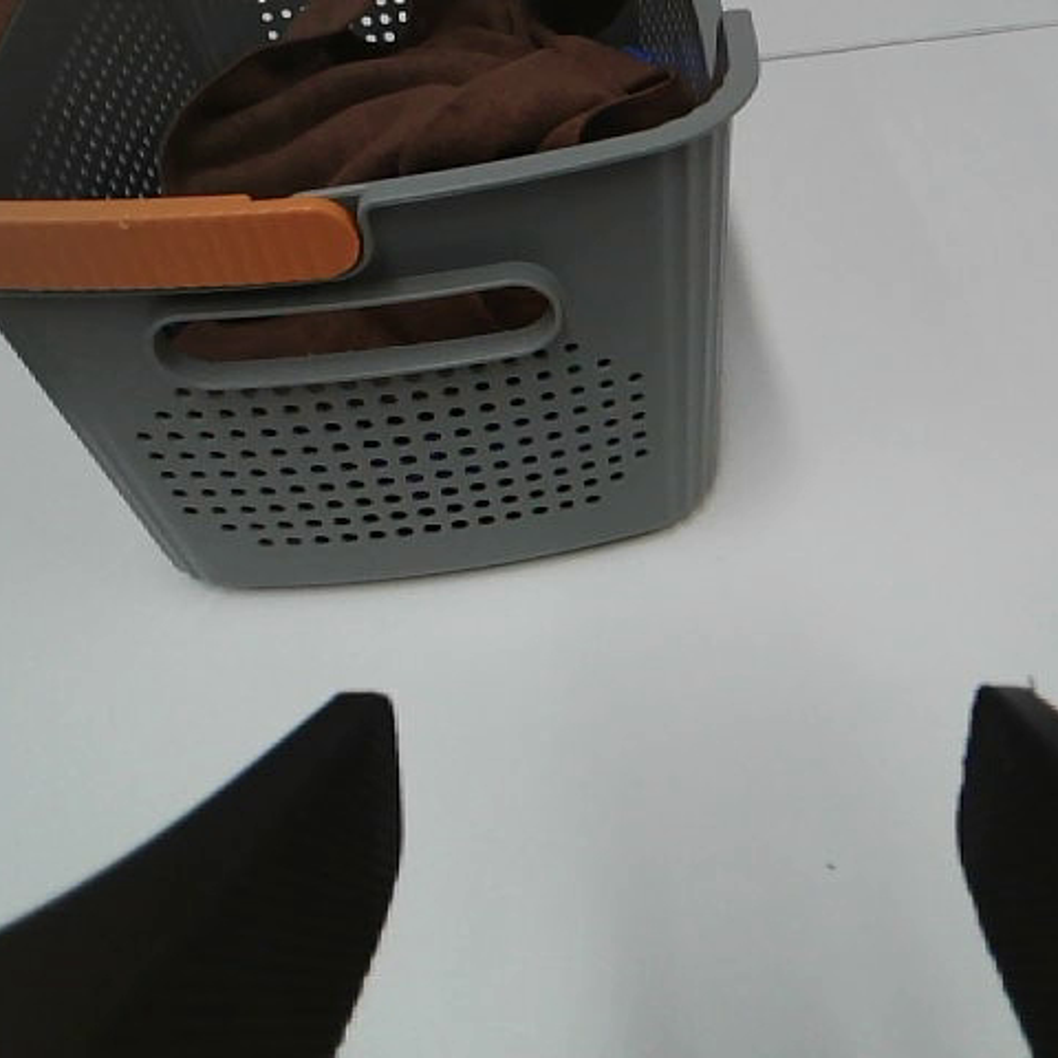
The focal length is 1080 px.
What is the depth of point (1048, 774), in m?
0.097
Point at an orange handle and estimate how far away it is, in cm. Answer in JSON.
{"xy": [164, 236], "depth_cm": 29.0}
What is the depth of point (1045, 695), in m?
0.402
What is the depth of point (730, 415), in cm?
50.0
